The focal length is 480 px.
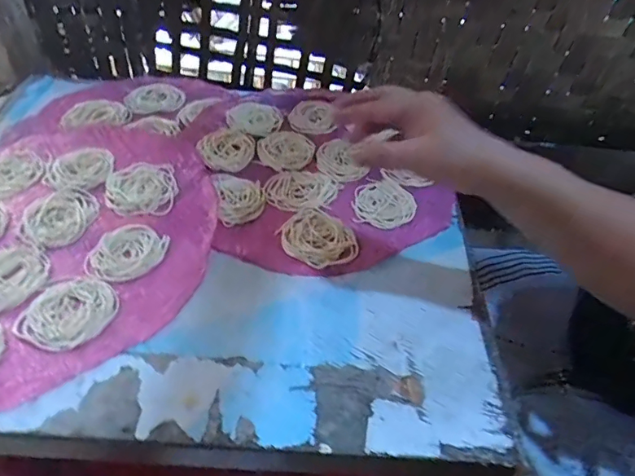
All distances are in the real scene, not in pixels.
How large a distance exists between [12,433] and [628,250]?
1.551 ft

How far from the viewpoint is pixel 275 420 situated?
360 millimetres

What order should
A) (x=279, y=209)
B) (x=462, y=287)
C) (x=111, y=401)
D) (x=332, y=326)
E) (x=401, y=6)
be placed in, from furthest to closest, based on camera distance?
1. (x=401, y=6)
2. (x=279, y=209)
3. (x=462, y=287)
4. (x=332, y=326)
5. (x=111, y=401)

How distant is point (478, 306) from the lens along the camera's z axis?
44.8 cm

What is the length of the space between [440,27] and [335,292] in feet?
1.814

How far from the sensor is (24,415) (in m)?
0.351

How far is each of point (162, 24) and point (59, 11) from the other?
18.6 cm

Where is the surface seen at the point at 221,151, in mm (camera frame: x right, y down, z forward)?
(-119, -107, 594)

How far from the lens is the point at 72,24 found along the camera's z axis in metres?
0.876

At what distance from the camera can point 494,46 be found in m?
0.851

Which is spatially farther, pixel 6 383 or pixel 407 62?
pixel 407 62

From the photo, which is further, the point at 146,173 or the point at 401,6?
the point at 401,6

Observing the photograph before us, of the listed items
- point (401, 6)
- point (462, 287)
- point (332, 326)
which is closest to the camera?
point (332, 326)

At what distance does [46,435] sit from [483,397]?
1.075 feet

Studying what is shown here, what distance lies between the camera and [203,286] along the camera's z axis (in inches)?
17.78

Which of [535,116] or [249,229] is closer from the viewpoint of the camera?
[249,229]

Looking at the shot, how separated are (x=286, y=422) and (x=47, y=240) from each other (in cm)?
29.9

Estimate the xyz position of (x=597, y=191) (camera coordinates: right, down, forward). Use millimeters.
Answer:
(208, -34, 357)

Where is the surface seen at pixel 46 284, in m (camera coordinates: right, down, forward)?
(-0.245, 0.042, 0.436)

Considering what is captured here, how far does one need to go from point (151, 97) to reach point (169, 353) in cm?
41.9

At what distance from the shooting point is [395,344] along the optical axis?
41.6 cm

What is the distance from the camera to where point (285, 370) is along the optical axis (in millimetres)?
392

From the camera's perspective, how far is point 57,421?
0.348 metres
